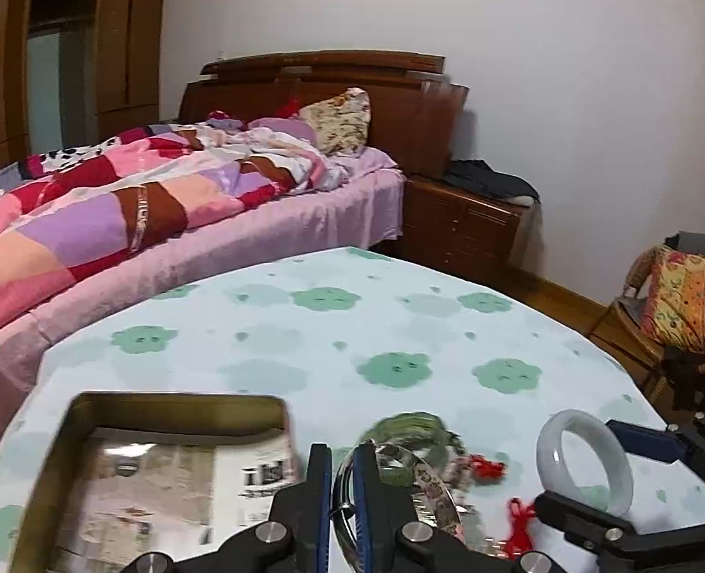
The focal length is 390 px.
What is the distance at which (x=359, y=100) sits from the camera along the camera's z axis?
170.3 cm

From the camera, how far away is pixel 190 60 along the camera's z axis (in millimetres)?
2584

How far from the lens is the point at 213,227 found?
0.980 meters

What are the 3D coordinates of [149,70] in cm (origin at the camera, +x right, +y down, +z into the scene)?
(-173.1, -202.3, 270.7)

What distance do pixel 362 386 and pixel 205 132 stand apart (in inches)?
64.40

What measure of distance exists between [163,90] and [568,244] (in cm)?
335.0

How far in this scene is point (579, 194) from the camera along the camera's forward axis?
1.567 meters

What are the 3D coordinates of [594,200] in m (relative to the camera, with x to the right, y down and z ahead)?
(1.122, -0.451, 1.536)

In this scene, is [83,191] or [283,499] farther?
[83,191]

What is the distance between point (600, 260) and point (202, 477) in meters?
1.925

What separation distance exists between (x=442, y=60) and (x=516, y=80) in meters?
0.353

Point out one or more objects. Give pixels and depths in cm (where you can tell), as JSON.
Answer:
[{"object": "round table", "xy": [334, 325], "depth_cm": 36.8}, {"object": "open tin box", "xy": [39, 489], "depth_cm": 13.2}, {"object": "yellow cushion", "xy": [699, 300]}, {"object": "patchwork quilt", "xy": [83, 225], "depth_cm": 70.9}]

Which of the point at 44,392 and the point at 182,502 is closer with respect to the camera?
the point at 182,502

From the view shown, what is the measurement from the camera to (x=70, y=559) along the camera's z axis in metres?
0.131

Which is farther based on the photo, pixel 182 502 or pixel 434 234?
pixel 434 234

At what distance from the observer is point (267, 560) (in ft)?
0.202

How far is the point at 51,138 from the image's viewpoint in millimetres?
2688

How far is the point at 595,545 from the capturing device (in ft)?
0.354
